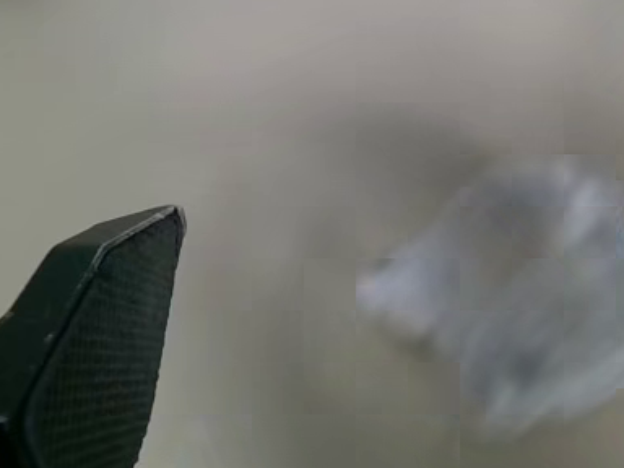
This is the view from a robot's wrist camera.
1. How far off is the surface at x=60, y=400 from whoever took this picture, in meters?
0.06 m
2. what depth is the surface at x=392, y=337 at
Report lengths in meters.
0.15 m
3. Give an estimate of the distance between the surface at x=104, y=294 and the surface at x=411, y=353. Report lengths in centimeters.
9 cm
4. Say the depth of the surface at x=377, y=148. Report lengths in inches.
7 in
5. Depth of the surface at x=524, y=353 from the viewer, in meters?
0.14 m
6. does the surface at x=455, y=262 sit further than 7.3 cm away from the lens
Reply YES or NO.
YES
